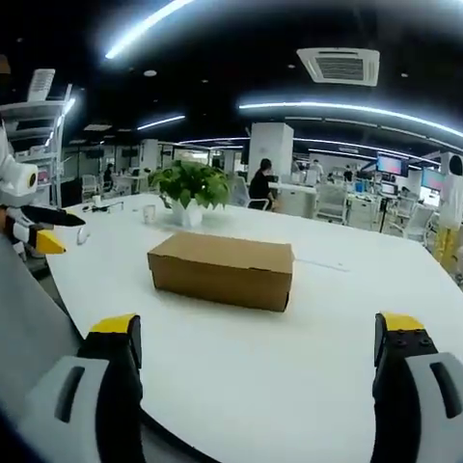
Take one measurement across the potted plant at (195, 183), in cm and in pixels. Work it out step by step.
Actual span: about 24.9 cm
Endpoints: (171, 202), (216, 168)
Apparent span = sqrt((216 - 171)^2 + (202 - 168)^2) = 56 px
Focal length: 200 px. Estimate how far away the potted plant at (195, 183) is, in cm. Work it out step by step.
Distance from the camera = focal length * actual span / apparent span = 200 * 24.9 / 56 = 88.9 cm
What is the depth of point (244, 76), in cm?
270.1
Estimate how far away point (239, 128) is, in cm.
548.7
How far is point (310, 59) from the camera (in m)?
1.714
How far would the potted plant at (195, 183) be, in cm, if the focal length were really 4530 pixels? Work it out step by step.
Distance from the camera = focal length * actual span / apparent span = 4530 * 24.9 / 56 = 2014.2 cm
